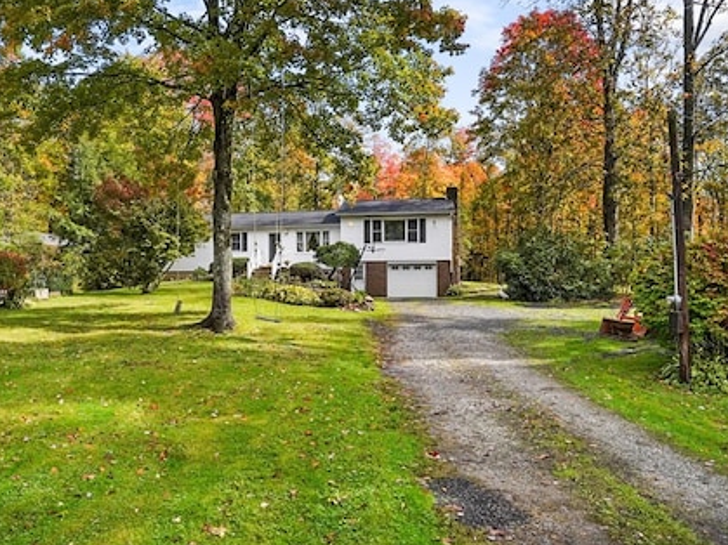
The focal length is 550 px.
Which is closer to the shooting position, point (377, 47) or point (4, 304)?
point (377, 47)

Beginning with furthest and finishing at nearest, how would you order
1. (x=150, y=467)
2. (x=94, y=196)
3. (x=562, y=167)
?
(x=562, y=167) > (x=94, y=196) > (x=150, y=467)

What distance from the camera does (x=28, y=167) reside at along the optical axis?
783 inches

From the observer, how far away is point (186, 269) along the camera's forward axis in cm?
3484

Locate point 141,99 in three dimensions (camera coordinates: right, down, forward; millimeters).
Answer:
(-5531, -4298, 13111)

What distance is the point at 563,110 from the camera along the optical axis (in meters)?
25.8

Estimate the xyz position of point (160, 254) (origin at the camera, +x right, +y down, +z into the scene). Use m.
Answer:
(-8.43, -0.76, 22.02)

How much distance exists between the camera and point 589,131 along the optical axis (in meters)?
26.2

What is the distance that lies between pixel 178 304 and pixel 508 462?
1254 centimetres

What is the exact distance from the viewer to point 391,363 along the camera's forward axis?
1093cm

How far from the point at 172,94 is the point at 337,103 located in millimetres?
4615

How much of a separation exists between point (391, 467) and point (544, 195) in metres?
22.6

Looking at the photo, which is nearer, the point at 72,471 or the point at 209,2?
the point at 72,471

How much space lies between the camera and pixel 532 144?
29.0m

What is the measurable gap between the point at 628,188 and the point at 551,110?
4.81 m

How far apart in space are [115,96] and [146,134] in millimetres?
2294

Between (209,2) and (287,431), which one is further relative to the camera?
(209,2)

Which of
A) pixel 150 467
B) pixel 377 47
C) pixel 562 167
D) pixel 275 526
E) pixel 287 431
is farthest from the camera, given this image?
pixel 562 167

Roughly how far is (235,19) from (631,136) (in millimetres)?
18336

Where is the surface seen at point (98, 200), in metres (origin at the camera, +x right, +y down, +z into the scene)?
(-10.73, -2.92, 21.17)

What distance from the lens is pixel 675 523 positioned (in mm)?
4713

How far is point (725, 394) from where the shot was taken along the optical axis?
8.80 m

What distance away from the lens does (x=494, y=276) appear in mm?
42660
